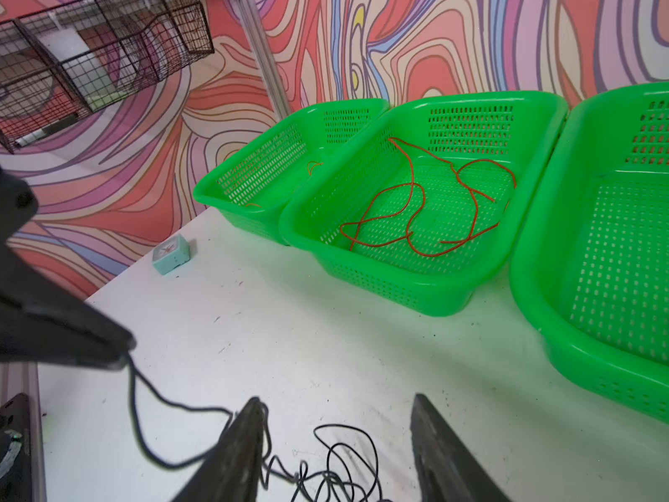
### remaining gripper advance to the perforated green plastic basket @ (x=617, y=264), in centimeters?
18.5 cm.

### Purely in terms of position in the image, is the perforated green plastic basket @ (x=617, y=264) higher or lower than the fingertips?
Higher.

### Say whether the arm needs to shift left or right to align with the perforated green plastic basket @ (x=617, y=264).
Right.

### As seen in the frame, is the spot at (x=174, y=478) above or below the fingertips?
Below.

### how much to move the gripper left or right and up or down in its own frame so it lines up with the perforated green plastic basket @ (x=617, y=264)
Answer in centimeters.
29.4 cm right / 5.3 cm down.

